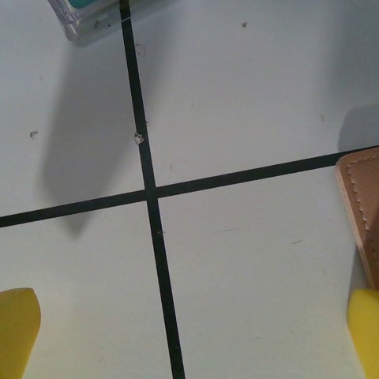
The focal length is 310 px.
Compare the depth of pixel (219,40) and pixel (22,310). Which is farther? Pixel (219,40) is the more distant one.
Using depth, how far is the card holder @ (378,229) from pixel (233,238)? 4.5 cm or so.
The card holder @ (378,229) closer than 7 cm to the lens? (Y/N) N
